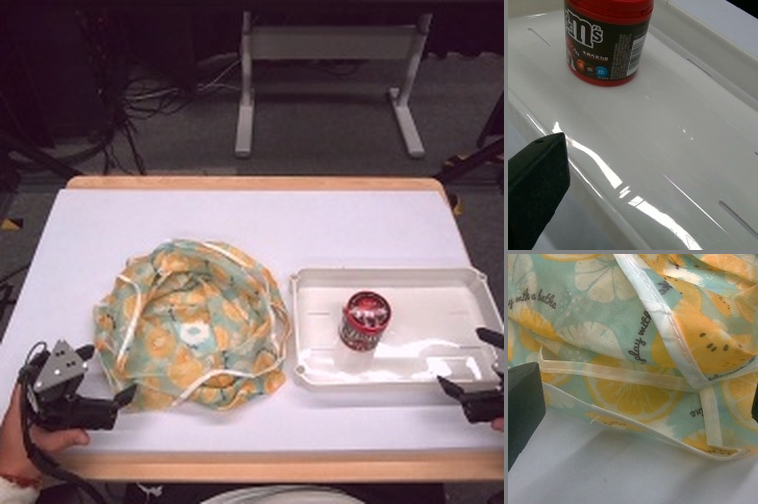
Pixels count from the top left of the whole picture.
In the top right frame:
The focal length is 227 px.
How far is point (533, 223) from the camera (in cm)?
6.6
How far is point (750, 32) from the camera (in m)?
0.363
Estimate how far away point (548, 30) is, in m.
0.227
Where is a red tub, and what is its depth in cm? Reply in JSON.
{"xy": [607, 40], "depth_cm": 16.1}
